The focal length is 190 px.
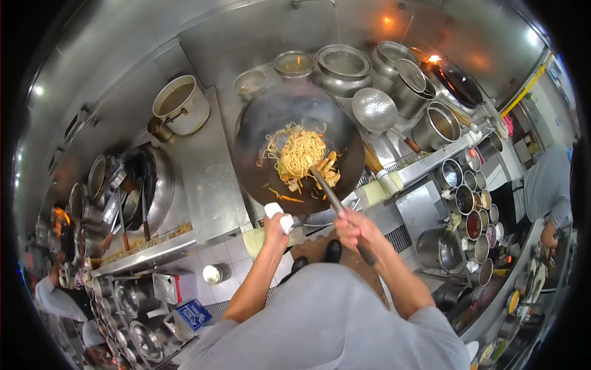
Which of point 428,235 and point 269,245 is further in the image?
point 428,235

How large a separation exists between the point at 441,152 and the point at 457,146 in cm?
18.4

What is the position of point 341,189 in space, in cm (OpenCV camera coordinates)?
(14.3, 1.4, 61.3)

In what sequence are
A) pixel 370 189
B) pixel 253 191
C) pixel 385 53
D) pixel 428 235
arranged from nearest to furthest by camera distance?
1. pixel 253 191
2. pixel 370 189
3. pixel 385 53
4. pixel 428 235

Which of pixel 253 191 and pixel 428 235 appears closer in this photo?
pixel 253 191

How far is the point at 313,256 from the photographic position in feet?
5.010

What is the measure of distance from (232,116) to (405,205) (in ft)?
4.730

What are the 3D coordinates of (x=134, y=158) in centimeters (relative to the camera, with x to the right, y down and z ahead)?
(-94.2, -15.1, 77.2)

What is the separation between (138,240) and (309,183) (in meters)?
1.078

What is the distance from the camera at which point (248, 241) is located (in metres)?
0.725

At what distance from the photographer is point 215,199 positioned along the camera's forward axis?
0.794 m

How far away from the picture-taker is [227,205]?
0.778 m

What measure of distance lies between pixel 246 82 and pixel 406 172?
101.9 centimetres

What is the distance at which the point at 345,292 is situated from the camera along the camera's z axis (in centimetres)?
31.3

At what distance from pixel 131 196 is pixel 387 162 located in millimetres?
1379

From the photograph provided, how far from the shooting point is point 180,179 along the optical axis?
85.1 cm

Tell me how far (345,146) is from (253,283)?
21.47 inches

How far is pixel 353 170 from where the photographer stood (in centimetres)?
61.8

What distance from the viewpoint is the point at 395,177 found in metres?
0.766

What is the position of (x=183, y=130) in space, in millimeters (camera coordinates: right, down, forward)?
(-596, -287, 822)

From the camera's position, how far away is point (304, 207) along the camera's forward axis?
1.973 ft

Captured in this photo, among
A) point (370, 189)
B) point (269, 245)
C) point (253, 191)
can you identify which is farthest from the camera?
point (370, 189)
